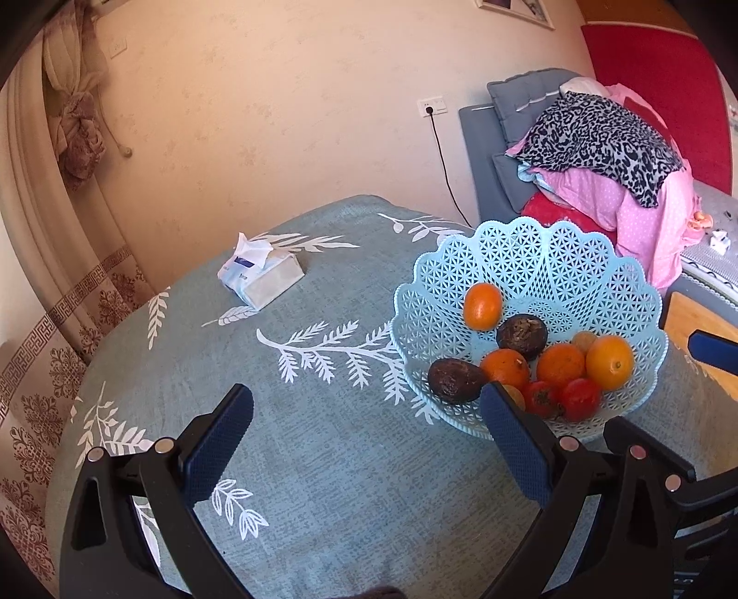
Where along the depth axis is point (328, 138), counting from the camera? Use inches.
41.2 in.
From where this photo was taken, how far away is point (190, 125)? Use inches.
30.7 in.
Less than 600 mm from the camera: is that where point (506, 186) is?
No.
